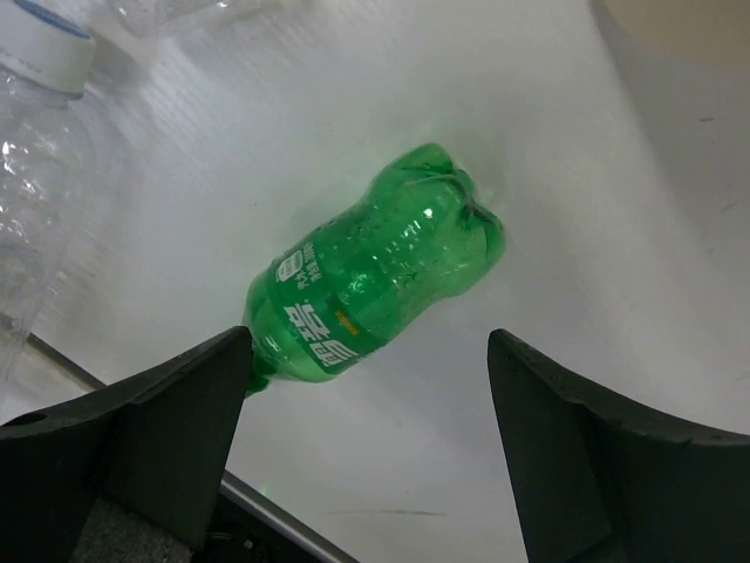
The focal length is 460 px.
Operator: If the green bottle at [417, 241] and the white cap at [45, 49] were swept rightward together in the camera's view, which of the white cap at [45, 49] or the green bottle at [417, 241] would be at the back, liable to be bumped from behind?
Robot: the white cap
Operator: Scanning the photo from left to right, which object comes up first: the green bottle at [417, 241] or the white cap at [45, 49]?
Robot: the white cap
